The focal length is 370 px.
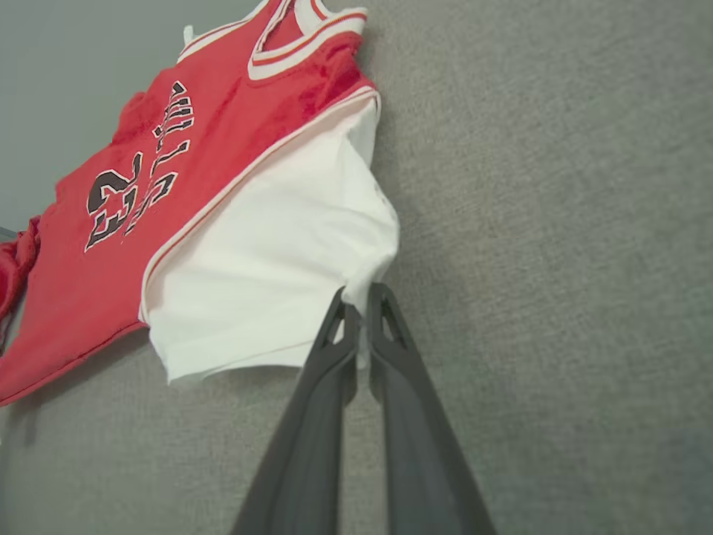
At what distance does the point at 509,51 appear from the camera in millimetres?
159

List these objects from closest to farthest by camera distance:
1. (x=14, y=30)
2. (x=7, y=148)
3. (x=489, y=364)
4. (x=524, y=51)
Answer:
(x=489, y=364)
(x=524, y=51)
(x=14, y=30)
(x=7, y=148)

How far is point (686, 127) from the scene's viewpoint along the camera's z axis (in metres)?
0.114

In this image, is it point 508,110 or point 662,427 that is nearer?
point 662,427

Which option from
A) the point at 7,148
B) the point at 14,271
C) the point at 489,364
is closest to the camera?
the point at 489,364

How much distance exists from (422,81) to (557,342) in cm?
13.5

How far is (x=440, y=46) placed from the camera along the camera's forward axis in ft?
0.597

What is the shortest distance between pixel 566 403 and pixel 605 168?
78 millimetres

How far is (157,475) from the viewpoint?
189 mm

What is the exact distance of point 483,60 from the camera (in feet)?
0.540

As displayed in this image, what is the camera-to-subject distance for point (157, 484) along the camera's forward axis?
187mm

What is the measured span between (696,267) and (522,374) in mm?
57

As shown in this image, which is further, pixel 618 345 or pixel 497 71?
pixel 497 71

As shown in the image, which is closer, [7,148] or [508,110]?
[508,110]

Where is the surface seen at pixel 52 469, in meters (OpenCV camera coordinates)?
(-0.224, 0.148, 0.255)

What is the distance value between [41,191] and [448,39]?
98.9 centimetres

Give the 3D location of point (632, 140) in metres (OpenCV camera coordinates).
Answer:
(0.092, -0.043, 0.121)

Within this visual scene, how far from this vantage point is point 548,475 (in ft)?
0.345

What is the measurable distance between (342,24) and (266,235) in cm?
12.9

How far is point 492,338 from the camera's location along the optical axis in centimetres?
12.4

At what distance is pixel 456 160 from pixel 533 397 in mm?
95

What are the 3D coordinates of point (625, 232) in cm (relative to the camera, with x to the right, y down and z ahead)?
(8.4, -1.1, 11.4)

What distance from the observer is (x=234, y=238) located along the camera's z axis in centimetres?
18.0
